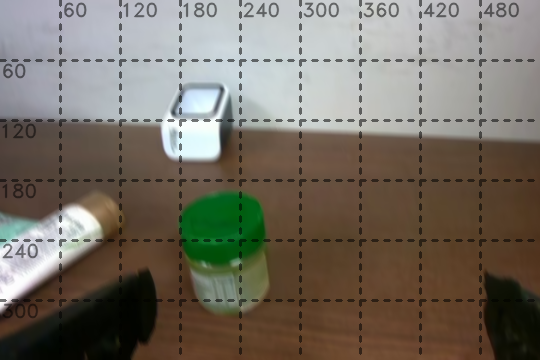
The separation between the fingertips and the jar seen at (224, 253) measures 16.7 cm.
